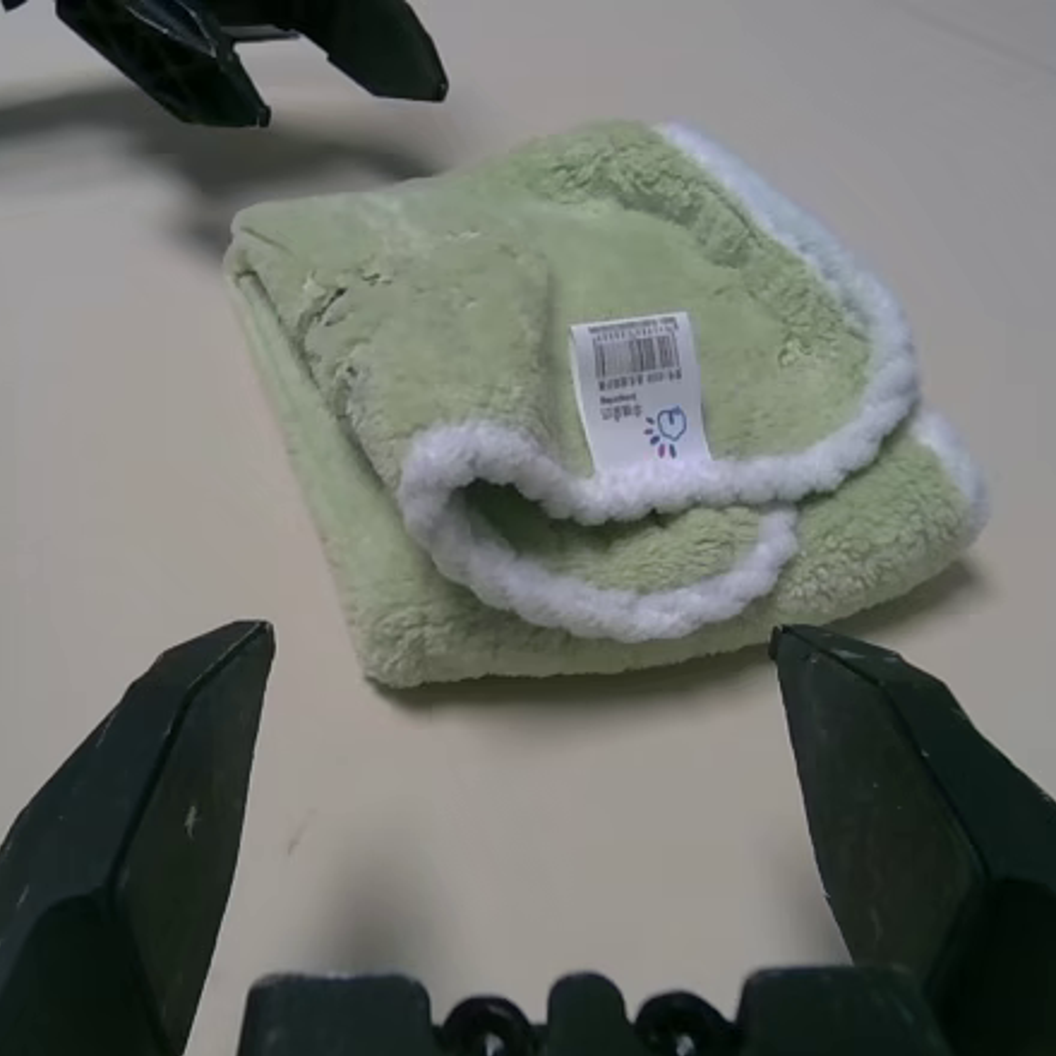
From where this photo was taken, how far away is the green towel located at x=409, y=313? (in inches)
7.6 in.
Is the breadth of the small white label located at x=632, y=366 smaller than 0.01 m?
No.
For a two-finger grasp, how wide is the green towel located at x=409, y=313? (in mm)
132 mm.
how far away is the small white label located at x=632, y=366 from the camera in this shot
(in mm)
185 mm.
